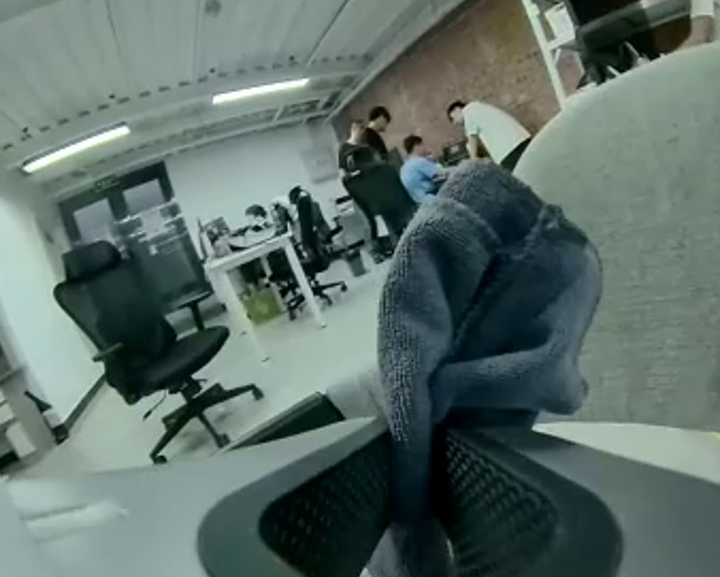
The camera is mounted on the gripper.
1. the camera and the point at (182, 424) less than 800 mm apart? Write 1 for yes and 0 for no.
0
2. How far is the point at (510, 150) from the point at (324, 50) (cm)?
296.8 cm
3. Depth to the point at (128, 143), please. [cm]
391.6 cm
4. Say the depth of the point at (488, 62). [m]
2.703 m
